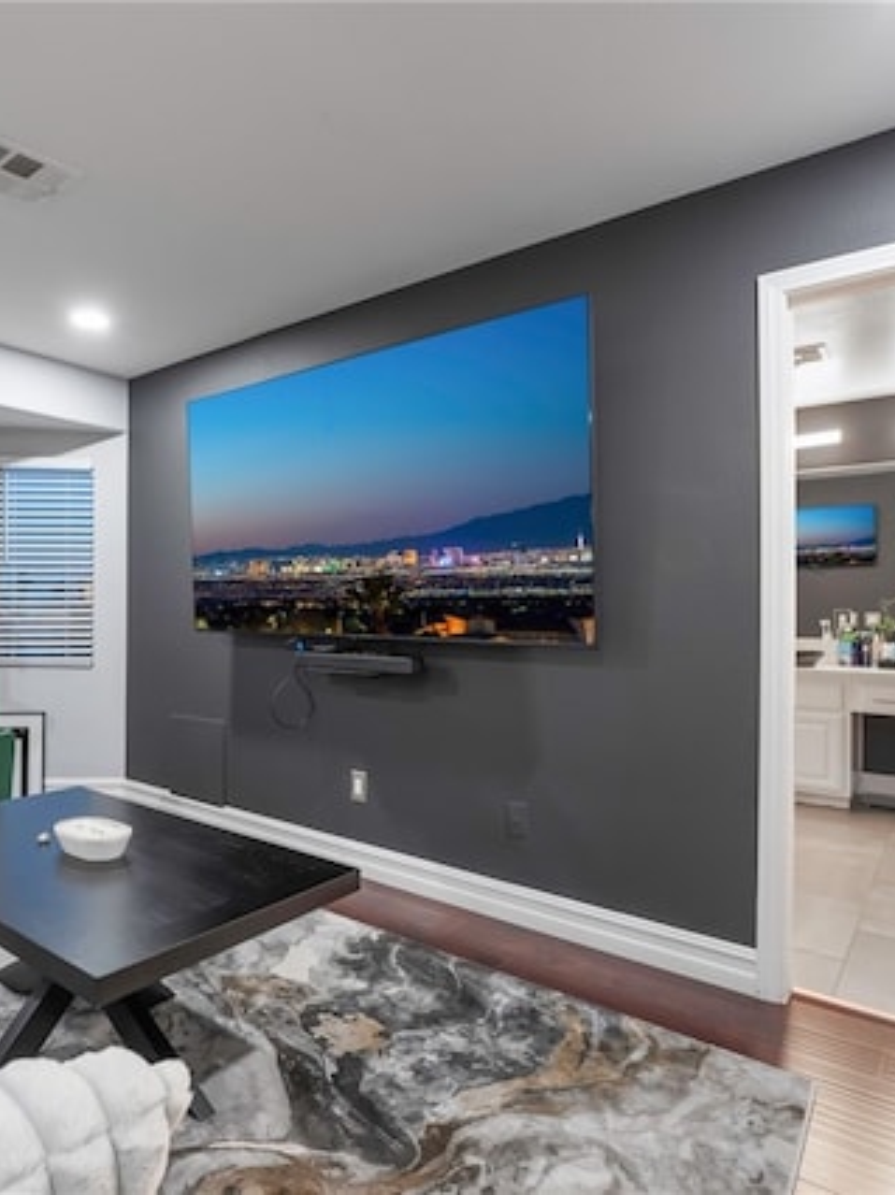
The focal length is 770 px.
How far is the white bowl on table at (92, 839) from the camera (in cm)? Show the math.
Edge pixels: (52, 833), (130, 841)
Real span ~ 21.1 cm
Span in pixels = sqrt((130 - 52)**2 + (841 - 833)**2) = 78 px
Depth = focal length * real span / span in pixels = 770 * 21.1 / 78 = 208.3 cm
